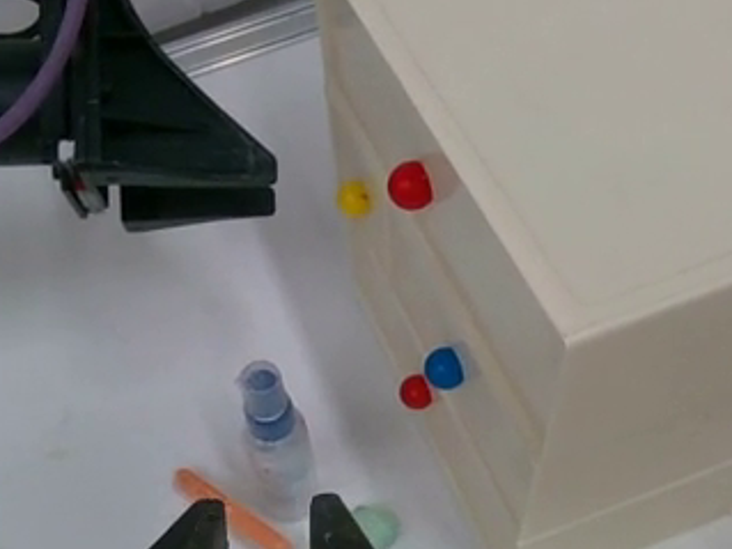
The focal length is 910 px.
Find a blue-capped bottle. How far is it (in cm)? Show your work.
Location: (278, 439)
Opposite edges: (246, 447), (309, 434)
Span in the image = √((309 − 246)² + (447 − 434)²) = 64 px
Actual span ≈ 3.1 cm
Distance = focal length × actual span ÷ span in the image = 910 × 3.1 ÷ 64 = 44.1 cm
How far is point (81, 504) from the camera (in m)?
0.526
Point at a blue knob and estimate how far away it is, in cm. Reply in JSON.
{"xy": [441, 368], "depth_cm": 39.9}
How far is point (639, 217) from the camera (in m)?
0.282
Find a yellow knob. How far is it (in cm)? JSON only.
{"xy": [354, 203], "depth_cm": 45.6}
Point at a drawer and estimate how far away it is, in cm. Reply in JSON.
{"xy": [492, 416], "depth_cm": 37.5}
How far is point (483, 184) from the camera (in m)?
0.297
